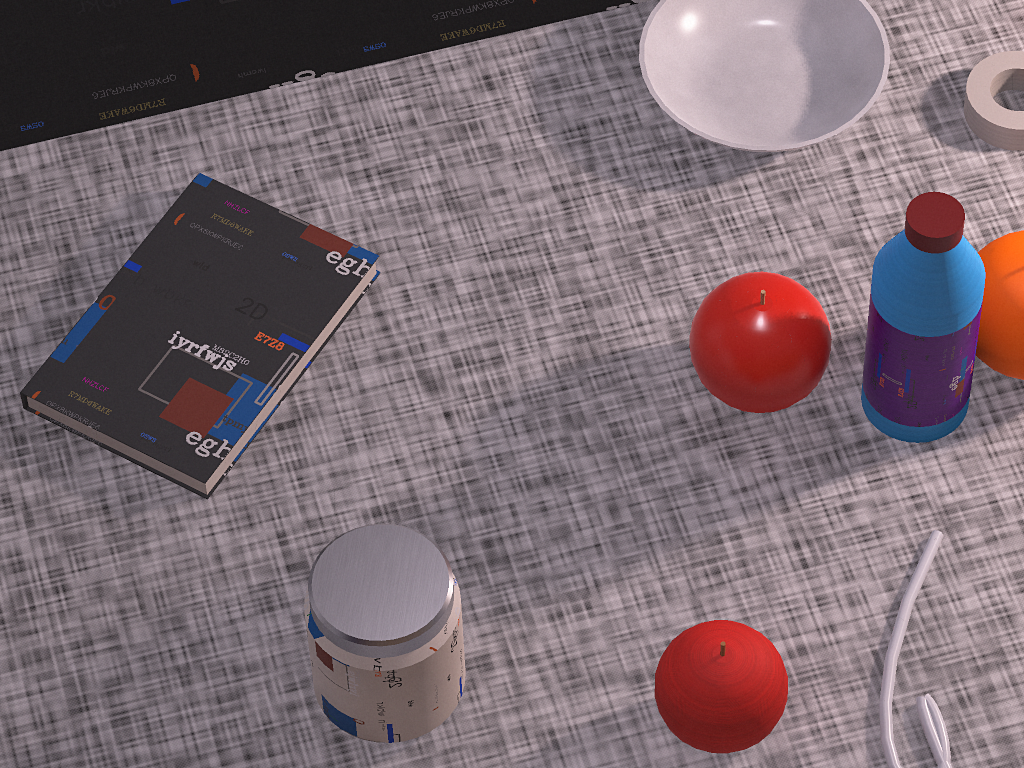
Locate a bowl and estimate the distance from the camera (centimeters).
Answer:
(764,68), 217.7 centimeters

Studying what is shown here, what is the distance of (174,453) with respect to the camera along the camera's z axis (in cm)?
201.2

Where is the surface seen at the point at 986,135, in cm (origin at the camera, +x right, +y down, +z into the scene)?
(27.1, -14.2, 214.2)

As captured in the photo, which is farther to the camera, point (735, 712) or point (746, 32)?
point (746, 32)

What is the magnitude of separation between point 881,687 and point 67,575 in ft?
1.422

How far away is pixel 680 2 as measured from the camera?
2.180 m

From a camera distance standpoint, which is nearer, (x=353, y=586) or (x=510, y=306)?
(x=353, y=586)

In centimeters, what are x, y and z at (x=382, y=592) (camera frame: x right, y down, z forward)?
(-6.4, 10.4, 186.2)

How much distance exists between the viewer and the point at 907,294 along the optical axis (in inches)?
76.04

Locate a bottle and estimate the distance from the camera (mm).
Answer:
(923,324), 1939 mm

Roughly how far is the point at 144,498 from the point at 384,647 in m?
0.226

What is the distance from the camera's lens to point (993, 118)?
2132 mm

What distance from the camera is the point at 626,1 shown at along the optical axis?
3.380 metres

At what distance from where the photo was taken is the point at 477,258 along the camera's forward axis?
2.105 metres

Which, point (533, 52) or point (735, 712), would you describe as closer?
point (735, 712)

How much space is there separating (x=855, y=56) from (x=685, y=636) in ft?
1.424

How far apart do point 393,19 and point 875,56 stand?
1.267 m

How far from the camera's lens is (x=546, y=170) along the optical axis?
214.1 cm

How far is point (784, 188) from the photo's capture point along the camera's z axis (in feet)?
6.988
